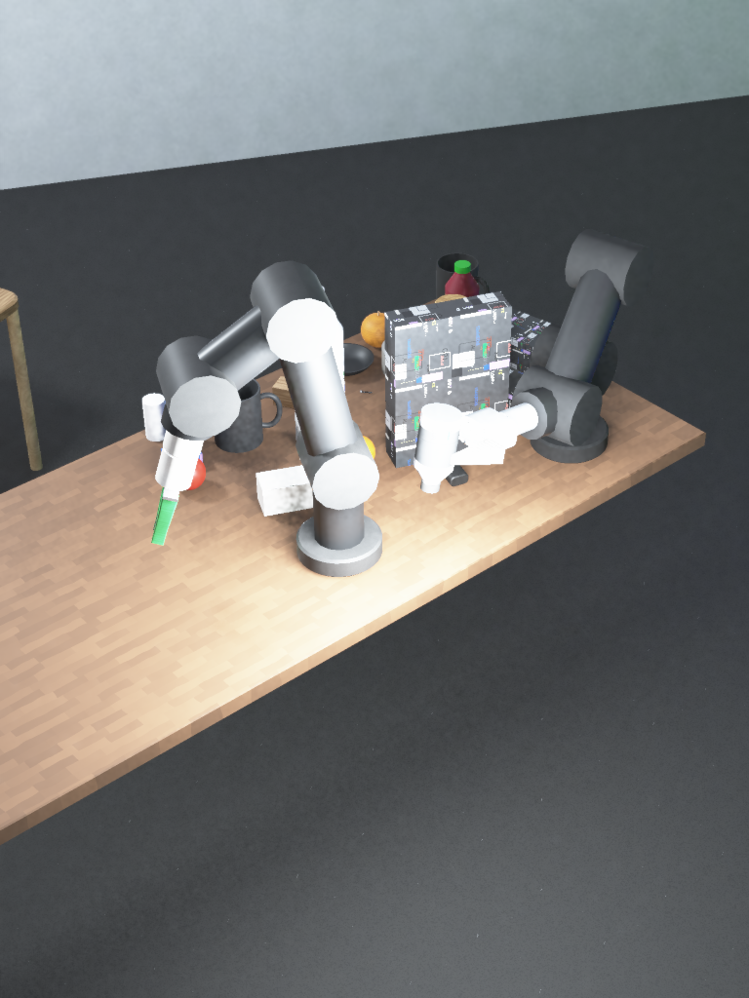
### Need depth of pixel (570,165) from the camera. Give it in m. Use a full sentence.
The estimated depth of pixel (570,165) from the camera is 5.3 m.

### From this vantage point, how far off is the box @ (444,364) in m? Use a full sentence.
From the lens, the box @ (444,364) is about 2.9 m away.

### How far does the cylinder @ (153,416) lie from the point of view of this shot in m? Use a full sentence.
The estimated depth of the cylinder @ (153,416) from the camera is 3.0 m.

